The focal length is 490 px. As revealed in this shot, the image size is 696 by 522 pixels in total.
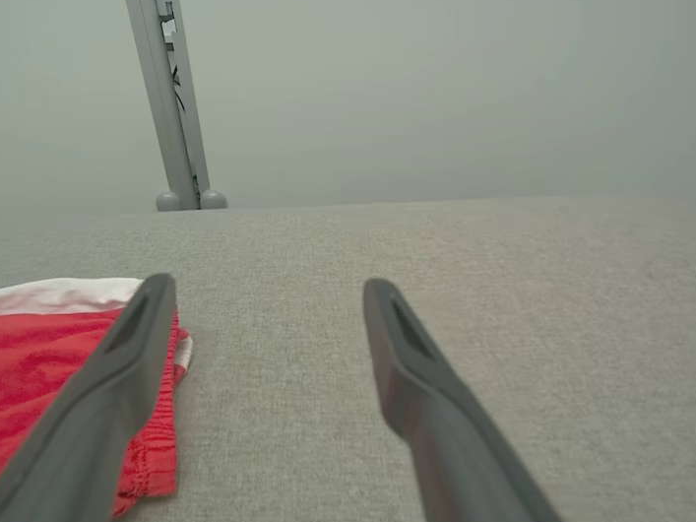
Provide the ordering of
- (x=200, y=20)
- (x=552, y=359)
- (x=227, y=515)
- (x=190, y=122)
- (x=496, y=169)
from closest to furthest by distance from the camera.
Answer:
(x=227, y=515)
(x=552, y=359)
(x=200, y=20)
(x=190, y=122)
(x=496, y=169)

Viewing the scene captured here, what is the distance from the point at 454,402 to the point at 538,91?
64.4 centimetres

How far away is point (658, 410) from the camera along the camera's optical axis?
0.776 feet

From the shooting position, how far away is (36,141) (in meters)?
0.63

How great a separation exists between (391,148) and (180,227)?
37.2cm

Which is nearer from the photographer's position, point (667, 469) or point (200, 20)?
point (667, 469)

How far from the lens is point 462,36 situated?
593mm

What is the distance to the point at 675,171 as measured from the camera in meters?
0.71

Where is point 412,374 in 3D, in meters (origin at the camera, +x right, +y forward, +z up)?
(0.010, 0.081, -0.019)

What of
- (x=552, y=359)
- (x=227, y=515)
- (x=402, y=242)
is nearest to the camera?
(x=227, y=515)

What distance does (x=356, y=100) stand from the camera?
2.069 ft

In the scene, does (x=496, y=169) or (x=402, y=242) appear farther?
(x=496, y=169)

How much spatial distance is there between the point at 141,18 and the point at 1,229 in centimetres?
33.2

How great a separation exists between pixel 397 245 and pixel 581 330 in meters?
0.13

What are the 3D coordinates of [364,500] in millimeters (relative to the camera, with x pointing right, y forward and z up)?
(6, 192, -96)

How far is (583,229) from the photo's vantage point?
0.38m

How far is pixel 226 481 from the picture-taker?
19.3cm

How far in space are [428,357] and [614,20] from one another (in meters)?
0.65

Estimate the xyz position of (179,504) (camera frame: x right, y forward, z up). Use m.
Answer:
(-0.068, 0.184, -0.099)

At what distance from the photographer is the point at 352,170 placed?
2.254ft

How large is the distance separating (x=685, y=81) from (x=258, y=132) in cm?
53.7

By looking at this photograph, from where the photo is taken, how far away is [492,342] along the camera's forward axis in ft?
0.88

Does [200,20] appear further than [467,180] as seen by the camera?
No
